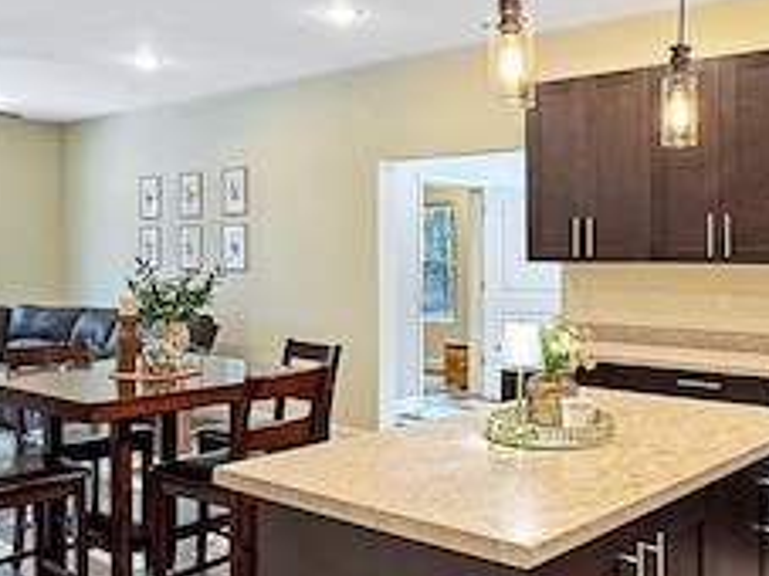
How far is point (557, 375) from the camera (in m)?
2.57
